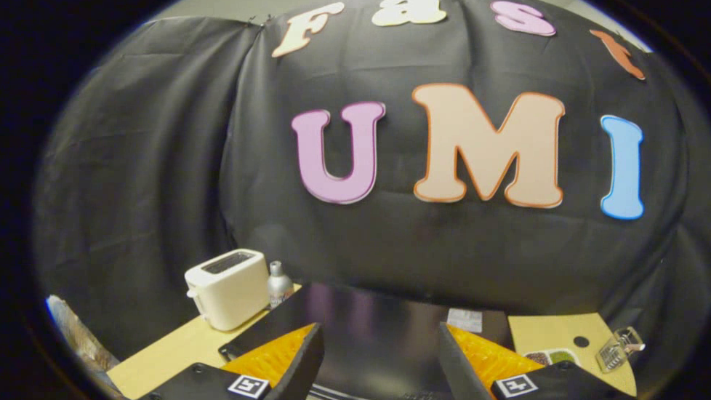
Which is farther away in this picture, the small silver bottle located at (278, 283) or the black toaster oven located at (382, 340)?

The small silver bottle.

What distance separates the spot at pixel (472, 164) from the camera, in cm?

46.5 cm.

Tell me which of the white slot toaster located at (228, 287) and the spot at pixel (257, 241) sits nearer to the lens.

The white slot toaster located at (228, 287).

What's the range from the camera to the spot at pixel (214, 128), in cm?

71.0 cm.

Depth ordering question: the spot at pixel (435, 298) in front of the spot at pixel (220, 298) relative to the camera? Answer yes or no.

No.

